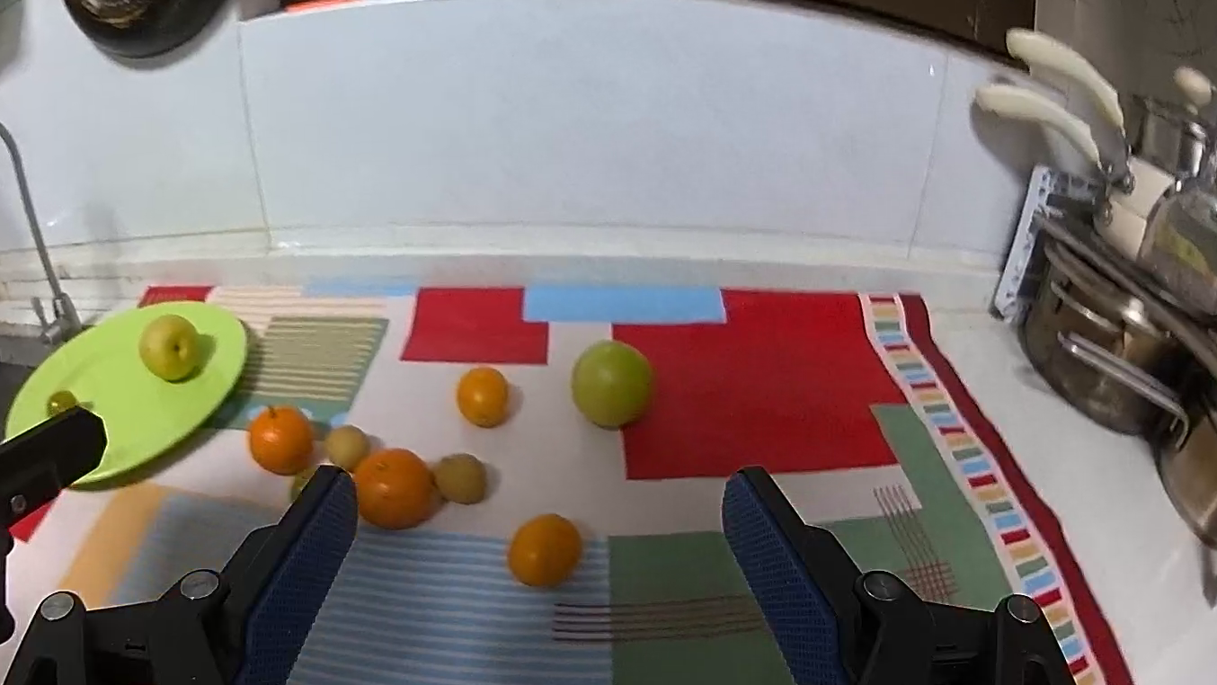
[request] With the yellow-green pear as reference, answer right or left: where is the big green apple in the image?
[reply] Right.
[request] is the big green apple more than 10 centimeters across
[reply] No.
